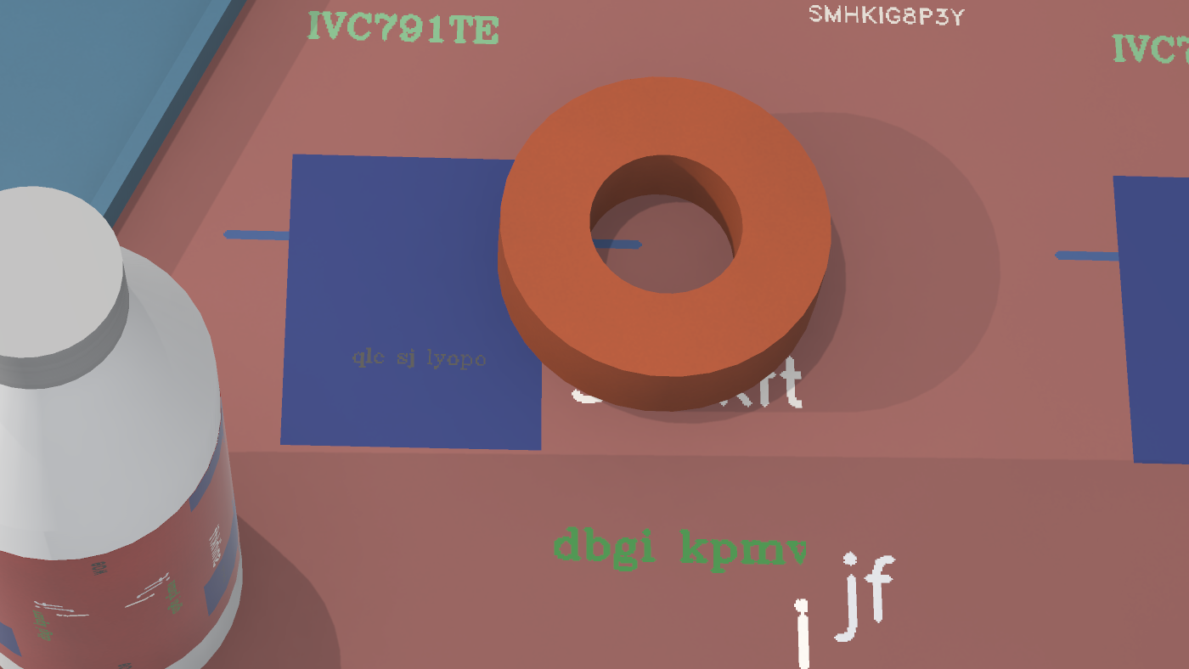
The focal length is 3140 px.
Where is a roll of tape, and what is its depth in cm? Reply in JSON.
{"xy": [693, 165], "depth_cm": 66.2}
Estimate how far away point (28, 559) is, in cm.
54.4
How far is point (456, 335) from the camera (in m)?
0.662
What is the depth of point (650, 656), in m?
0.636
